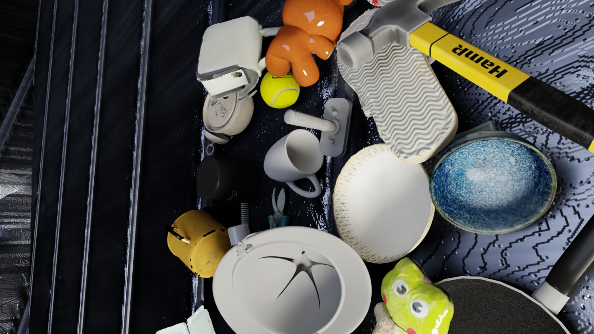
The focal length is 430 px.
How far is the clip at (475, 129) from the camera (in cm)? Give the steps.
Endpoints: (448, 145), (500, 128)
Actual size ≈ 6.3 cm
Size in the image = √((500 − 448)² + (145 − 128)²) = 55 px
Depth = focal length × actual size ÷ size in the image = 430 × 6.3 ÷ 55 = 49.3 cm
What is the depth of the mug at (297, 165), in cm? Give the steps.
Endpoints: (304, 129), (304, 197)
Actual size ≈ 10.8 cm
Size in the image = 197 − 129 = 68 px
Depth = focal length × actual size ÷ size in the image = 430 × 10.8 ÷ 68 = 68.3 cm
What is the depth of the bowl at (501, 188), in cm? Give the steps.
Endpoints: (429, 184), (557, 184)
Actual size ≈ 13.3 cm
Size in the image = 557 − 429 = 128 px
Depth = focal length × actual size ÷ size in the image = 430 × 13.3 ÷ 128 = 44.7 cm
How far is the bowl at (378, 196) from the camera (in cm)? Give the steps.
Endpoints: (384, 143), (384, 263)
Actual size ≈ 15.0 cm
Size in the image = 263 − 143 = 120 px
Depth = focal length × actual size ÷ size in the image = 430 × 15.0 ÷ 120 = 53.8 cm
